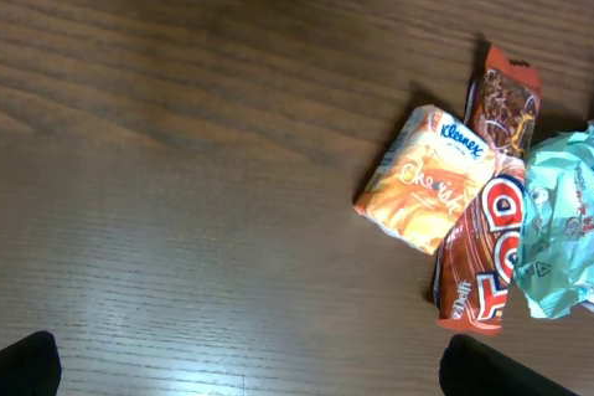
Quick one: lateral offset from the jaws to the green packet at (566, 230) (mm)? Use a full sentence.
Lining my fingers up with the green packet at (566, 230) takes a sideways move of 189 mm to the right.
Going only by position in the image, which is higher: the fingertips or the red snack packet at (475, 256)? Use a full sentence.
In the image, the red snack packet at (475, 256) appears higher than the fingertips.
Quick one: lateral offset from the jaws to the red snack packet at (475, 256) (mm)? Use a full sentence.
Lining my fingers up with the red snack packet at (475, 256) takes a sideways move of 141 mm to the right.
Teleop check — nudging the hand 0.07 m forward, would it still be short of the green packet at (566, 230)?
Yes
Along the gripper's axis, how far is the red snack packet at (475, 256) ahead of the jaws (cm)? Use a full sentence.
Counting only the direction the gripper points, the red snack packet at (475, 256) is ahead of the jaw tips by 14.1 cm.
